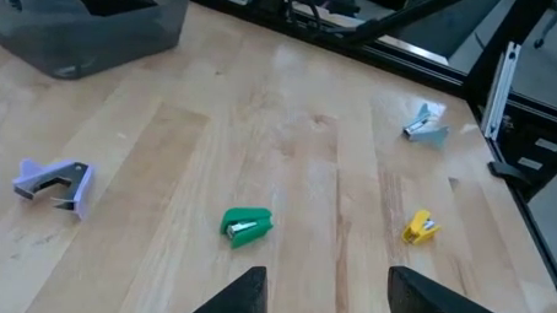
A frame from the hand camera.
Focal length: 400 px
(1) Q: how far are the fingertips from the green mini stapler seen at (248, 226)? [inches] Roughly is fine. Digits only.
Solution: 8
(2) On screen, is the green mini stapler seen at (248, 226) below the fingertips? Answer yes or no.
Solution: no
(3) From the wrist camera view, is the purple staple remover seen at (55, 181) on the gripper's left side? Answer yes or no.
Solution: yes
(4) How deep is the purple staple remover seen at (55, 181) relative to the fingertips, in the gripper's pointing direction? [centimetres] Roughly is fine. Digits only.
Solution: 17
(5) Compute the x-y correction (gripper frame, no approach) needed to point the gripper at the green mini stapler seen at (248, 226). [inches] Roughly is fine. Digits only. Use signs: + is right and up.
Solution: [-2, -2]
